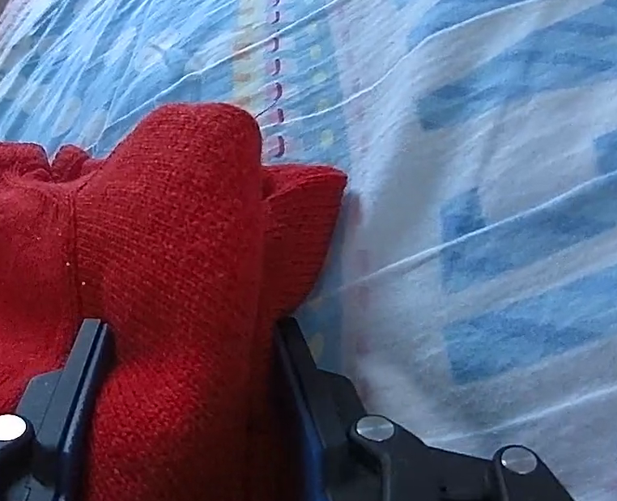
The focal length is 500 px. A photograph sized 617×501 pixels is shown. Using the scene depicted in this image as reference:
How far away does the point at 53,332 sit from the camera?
0.397ft

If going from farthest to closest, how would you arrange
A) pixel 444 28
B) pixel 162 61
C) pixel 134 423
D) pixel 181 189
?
pixel 162 61 > pixel 444 28 > pixel 181 189 > pixel 134 423

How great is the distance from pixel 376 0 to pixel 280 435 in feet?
0.44

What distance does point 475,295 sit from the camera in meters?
0.10

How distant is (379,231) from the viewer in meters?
0.12

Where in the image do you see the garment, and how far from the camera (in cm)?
(172, 230), 10.2 cm

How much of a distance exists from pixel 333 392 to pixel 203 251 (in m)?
0.04

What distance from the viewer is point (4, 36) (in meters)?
0.72

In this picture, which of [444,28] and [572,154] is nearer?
[572,154]

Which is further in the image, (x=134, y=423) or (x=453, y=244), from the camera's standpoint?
(x=453, y=244)

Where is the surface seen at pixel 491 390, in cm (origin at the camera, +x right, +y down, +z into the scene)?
(3.6, 2.7, 8.9)

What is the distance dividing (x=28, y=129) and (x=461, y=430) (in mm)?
360

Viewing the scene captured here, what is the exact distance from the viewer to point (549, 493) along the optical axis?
0.214 ft

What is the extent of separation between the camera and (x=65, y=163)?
20.3cm

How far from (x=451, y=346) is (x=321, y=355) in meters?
0.03

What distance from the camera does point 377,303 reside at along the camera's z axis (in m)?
0.11

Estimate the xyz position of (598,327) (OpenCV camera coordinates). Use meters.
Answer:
(0.055, 0.015, 0.081)

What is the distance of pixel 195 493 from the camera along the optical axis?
8.0 centimetres
